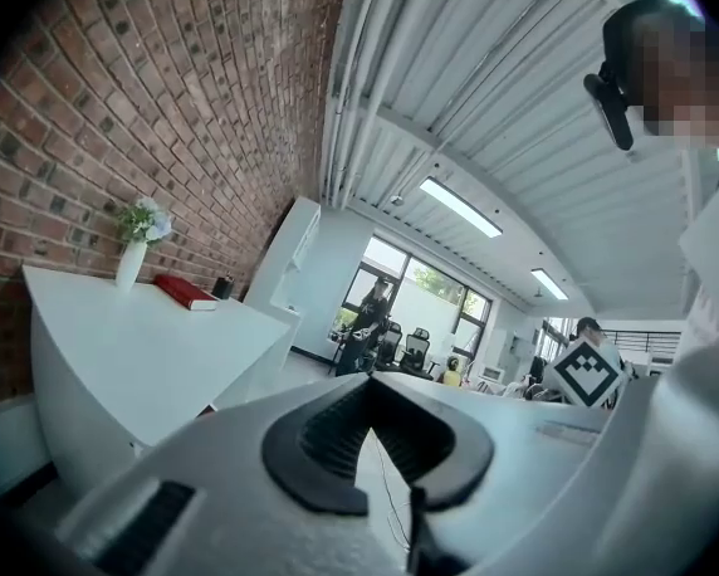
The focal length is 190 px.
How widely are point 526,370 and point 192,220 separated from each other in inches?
241.72

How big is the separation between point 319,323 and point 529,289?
451.9 cm

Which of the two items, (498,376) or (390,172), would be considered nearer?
(390,172)

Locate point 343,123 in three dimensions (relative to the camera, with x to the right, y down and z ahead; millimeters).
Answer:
(-161, -1563, 1453)

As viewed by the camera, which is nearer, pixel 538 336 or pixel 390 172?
pixel 390 172

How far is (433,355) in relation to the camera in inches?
136.66

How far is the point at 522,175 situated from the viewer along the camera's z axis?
1.407 metres

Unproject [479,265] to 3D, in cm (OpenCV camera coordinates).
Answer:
(254.9, -45.7, 359.4)

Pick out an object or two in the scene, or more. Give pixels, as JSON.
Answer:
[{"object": "desk", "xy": [145, 341]}, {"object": "red book", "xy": [186, 292]}]

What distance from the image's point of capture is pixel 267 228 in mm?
1655

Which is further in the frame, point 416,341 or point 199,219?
point 416,341

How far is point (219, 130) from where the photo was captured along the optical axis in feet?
1.841

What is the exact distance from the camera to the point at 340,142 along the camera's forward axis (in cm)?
172.6

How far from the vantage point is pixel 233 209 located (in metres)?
1.010

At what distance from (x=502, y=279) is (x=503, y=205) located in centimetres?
265.5

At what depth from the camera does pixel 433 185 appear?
1741mm

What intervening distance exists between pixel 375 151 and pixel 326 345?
298.1 centimetres

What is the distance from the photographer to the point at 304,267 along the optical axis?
3046 millimetres
